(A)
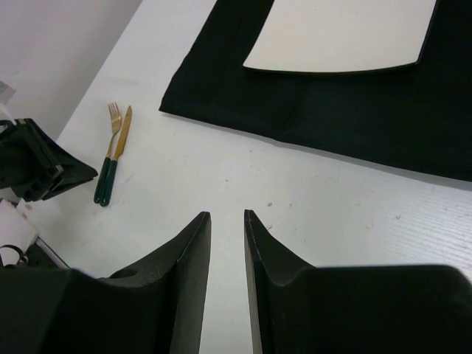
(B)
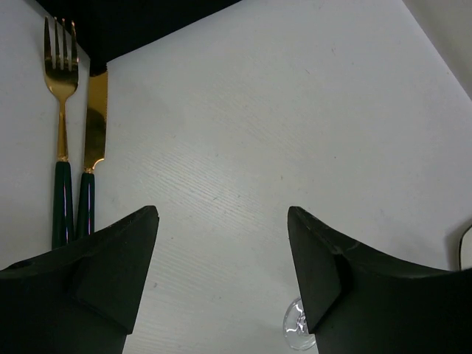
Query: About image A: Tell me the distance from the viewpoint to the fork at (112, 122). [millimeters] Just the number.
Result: 538
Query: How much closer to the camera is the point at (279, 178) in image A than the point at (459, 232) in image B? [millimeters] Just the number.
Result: 242
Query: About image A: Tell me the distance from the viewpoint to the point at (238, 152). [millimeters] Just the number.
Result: 382
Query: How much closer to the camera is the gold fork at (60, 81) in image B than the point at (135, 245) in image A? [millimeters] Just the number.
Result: 179
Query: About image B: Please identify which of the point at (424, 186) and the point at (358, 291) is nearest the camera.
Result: point at (358, 291)
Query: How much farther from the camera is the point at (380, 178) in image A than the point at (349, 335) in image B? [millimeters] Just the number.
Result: 212
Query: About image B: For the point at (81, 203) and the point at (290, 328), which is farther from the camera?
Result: point at (290, 328)
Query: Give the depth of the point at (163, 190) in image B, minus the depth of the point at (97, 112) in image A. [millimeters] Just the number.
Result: -315
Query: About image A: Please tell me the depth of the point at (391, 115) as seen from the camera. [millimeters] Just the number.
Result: 299
